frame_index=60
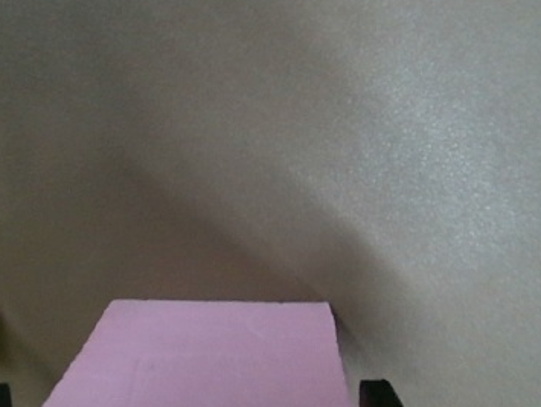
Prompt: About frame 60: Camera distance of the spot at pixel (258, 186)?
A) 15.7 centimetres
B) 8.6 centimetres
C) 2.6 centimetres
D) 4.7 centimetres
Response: A

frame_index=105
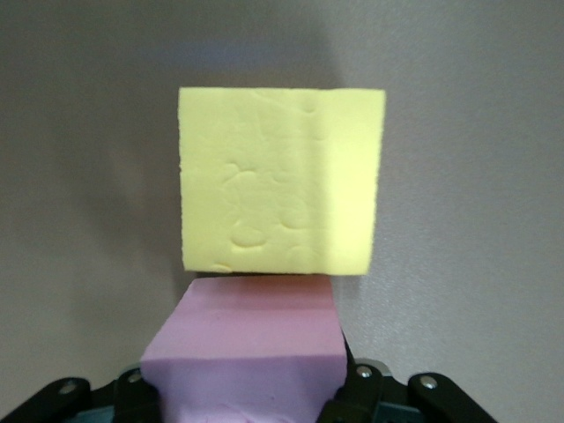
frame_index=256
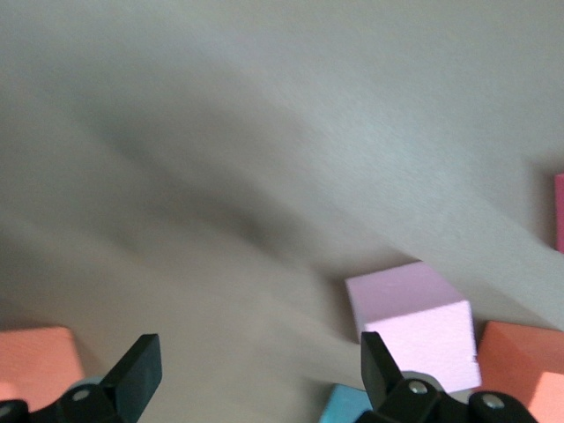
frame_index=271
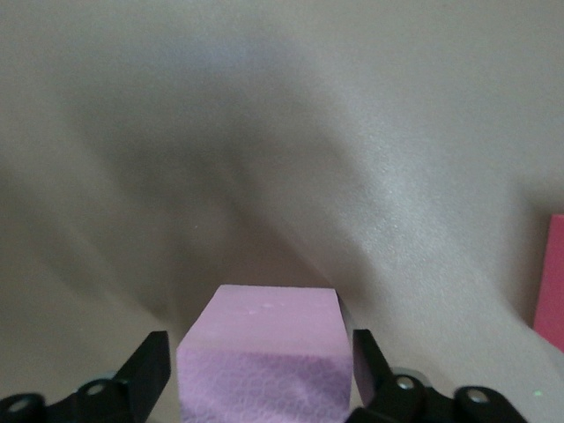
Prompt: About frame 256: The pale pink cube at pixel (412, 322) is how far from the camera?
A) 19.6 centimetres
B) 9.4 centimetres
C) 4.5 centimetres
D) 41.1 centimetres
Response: A

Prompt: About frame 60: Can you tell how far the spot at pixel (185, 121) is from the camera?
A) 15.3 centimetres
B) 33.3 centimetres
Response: A

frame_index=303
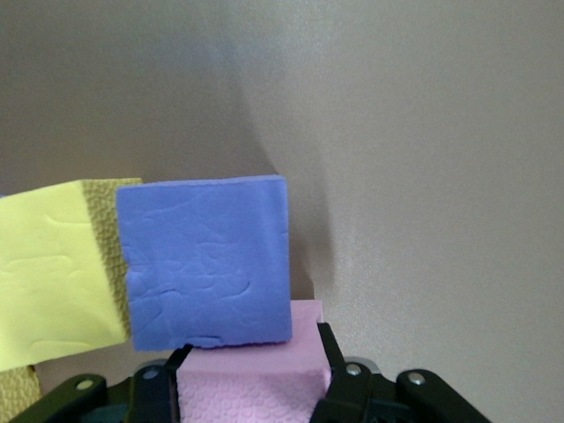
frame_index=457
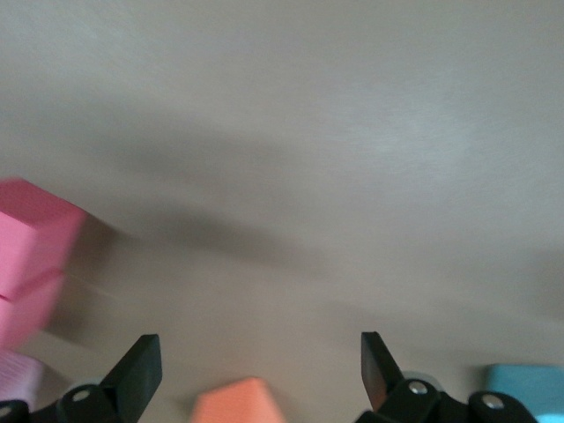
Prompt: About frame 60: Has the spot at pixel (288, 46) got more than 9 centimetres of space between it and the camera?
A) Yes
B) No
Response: A

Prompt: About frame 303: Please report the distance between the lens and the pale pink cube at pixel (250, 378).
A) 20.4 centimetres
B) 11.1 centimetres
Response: B

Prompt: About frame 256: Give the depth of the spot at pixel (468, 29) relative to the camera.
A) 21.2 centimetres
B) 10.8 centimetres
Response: A

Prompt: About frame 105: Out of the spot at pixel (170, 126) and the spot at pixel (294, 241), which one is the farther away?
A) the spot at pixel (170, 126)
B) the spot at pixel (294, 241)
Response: A

